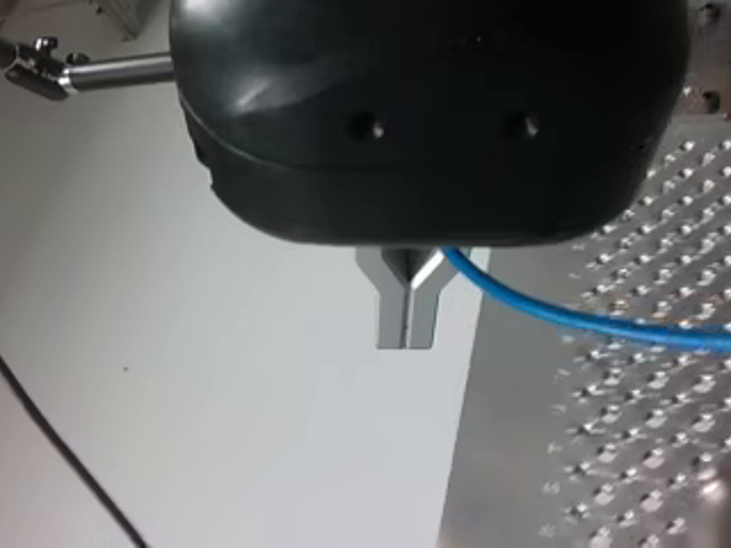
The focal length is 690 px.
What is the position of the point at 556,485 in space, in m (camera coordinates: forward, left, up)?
(0.325, -0.090, -0.099)

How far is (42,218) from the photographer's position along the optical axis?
1.842 meters

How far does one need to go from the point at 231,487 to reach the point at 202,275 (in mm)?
502

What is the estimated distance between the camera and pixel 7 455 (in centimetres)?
142.2

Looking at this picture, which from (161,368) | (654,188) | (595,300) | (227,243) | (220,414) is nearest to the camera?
(595,300)

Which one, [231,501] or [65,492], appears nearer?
[231,501]

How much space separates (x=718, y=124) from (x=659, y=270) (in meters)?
0.106

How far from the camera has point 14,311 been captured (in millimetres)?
1665

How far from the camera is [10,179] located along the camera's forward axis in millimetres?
1999

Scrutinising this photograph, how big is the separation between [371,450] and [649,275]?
869mm

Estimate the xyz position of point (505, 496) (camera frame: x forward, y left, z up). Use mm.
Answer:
(330, -67, -106)

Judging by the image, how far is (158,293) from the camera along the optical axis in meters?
1.538

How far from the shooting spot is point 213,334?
142.2 centimetres

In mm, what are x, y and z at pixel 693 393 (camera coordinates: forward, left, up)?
(329, -154, -57)

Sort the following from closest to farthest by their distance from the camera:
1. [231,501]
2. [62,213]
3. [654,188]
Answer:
[654,188] → [231,501] → [62,213]

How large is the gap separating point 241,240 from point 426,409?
611 mm

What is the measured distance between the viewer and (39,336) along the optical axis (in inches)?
62.51

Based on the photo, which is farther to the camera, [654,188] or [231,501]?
[231,501]

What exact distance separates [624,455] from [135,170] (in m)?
1.700

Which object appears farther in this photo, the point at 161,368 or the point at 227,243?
the point at 227,243

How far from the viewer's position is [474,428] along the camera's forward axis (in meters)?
0.355

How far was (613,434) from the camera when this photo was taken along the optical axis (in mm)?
330

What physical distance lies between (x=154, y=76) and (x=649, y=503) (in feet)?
2.059
